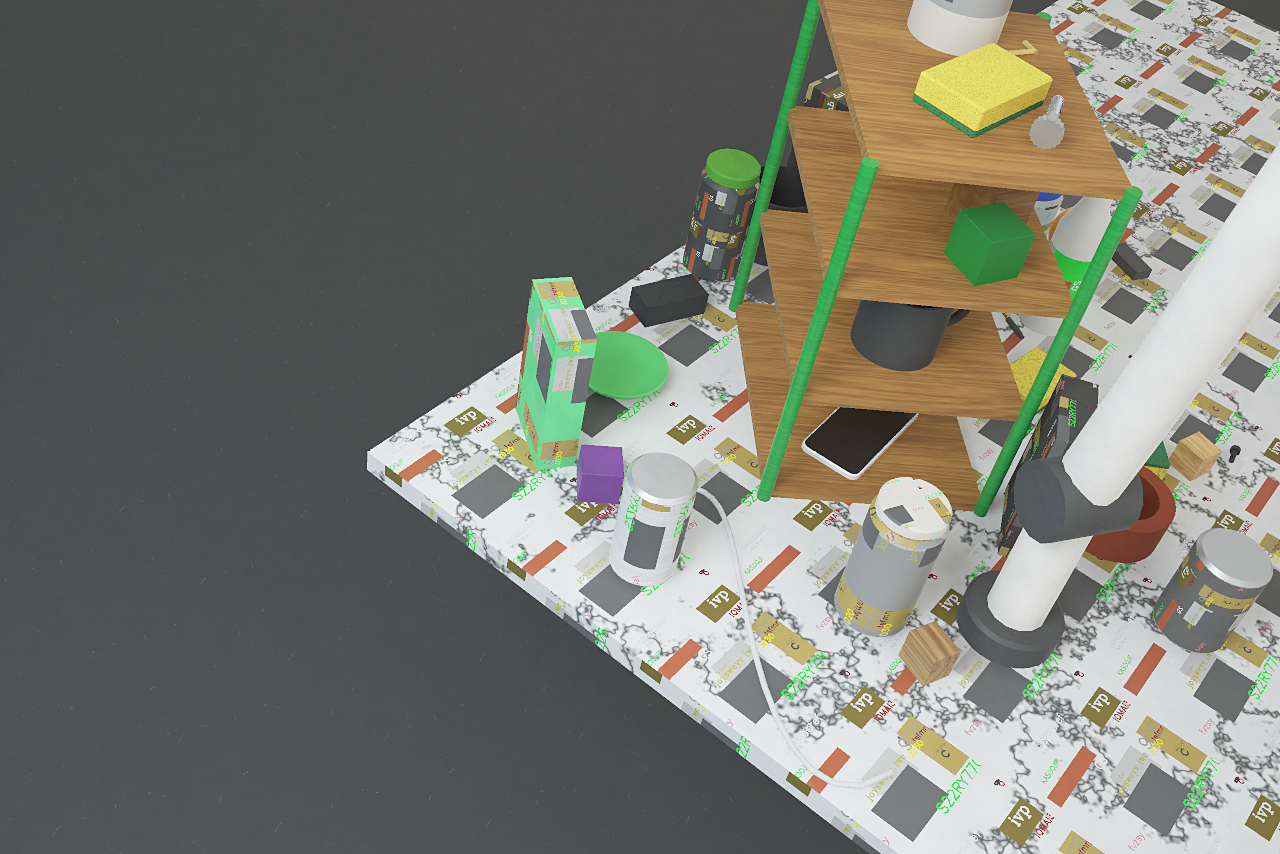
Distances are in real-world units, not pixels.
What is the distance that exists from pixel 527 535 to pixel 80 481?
1.068 m

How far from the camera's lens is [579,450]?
146.2 cm

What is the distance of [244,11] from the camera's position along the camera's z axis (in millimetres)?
3176

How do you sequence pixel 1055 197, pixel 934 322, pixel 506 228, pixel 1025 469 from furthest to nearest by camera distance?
1. pixel 506 228
2. pixel 1055 197
3. pixel 934 322
4. pixel 1025 469

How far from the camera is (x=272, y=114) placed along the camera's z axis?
114.46 inches

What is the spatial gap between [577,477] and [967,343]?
0.423 m

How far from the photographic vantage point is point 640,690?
2029mm

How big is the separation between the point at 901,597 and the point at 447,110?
2.018m

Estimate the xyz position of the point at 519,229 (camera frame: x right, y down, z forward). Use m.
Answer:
(-0.235, -0.385, 2.761)

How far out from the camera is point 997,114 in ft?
4.038

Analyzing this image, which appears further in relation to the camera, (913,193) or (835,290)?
(913,193)

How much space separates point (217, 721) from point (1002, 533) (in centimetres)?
106.7

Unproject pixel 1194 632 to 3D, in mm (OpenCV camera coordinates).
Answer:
(537, 199, 1374)

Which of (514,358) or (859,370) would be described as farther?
(514,358)

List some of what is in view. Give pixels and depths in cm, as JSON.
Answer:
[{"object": "bolt", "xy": [1049, 126], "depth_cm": 121.9}]

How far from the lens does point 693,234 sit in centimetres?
166.7

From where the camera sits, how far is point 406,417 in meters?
2.346

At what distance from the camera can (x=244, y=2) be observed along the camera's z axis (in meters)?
3.204
